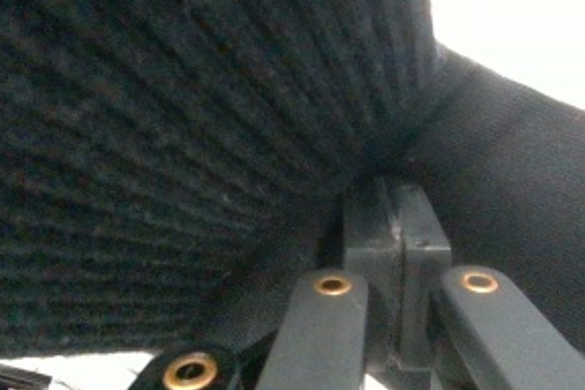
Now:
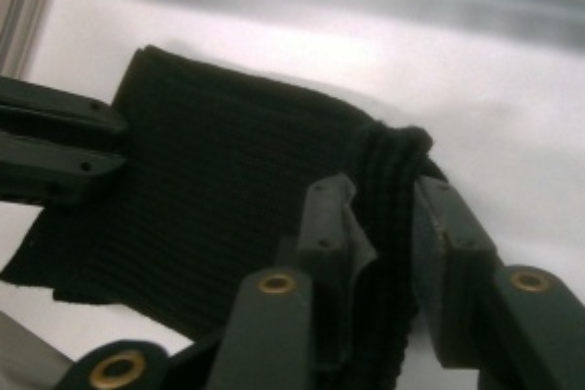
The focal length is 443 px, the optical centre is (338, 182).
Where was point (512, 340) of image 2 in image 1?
on the gripper
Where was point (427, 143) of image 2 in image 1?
moved
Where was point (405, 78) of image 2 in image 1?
out of view
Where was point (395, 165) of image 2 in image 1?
moved
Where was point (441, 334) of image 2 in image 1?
on the gripper
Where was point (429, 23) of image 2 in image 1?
out of view
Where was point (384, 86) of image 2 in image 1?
out of view
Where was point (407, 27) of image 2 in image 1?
out of view
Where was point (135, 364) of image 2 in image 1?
on the gripper
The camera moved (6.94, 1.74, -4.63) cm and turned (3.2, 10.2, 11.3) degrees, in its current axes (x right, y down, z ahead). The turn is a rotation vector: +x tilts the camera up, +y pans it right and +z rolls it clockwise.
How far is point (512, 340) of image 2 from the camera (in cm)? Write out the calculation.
In image 1: it moves with the camera, so can't triangulate
Estimated depth ≈ 5.7 cm
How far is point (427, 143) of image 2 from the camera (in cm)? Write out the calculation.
In image 1: it moved, so can't triangulate
Estimated depth ≈ 10.2 cm
